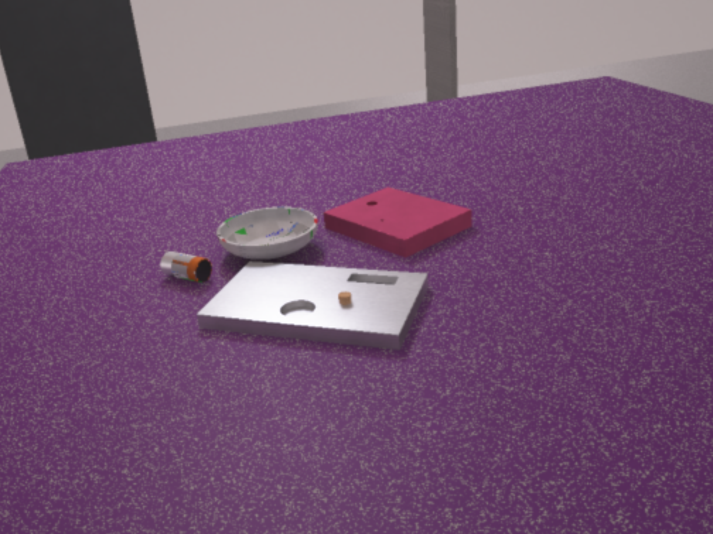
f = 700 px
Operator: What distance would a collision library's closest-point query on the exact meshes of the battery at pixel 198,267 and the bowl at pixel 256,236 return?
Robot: 2.5 centimetres
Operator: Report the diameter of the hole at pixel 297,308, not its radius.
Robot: 3.3 centimetres
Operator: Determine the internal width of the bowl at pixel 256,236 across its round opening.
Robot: 10.5 centimetres
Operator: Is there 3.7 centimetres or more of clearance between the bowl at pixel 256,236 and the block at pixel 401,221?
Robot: no
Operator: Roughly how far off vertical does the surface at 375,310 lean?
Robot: 90 degrees
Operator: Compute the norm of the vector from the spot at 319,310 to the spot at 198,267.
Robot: 16.0 centimetres
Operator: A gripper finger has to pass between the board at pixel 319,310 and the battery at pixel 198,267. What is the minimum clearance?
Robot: 3.8 centimetres
